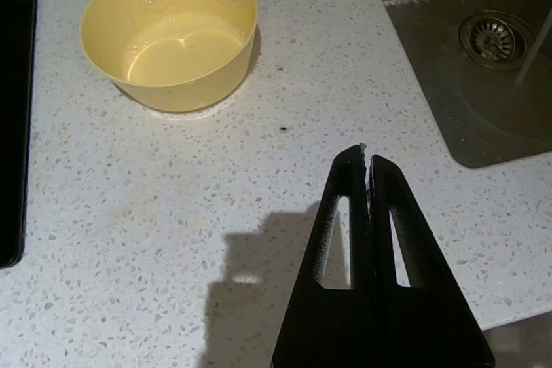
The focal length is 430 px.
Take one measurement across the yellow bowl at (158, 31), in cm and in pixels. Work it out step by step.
Actual size ~ 12.8 cm
Edges: (80, 19), (253, 46)
Apparent size = sqrt((253 - 80)**2 + (46 - 19)**2) = 175 px
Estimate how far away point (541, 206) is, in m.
0.287
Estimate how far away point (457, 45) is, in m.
0.669
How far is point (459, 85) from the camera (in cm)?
63.7
